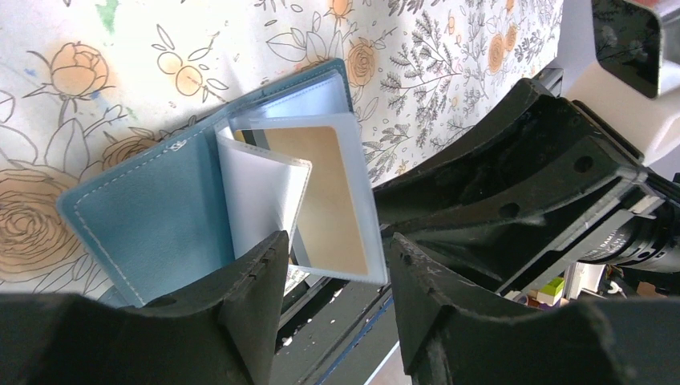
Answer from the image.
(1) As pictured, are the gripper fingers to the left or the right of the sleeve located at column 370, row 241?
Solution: Left
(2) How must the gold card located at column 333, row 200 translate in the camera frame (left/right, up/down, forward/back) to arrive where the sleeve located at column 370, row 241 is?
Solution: 18 mm to the right; 20 mm down; 9 mm forward
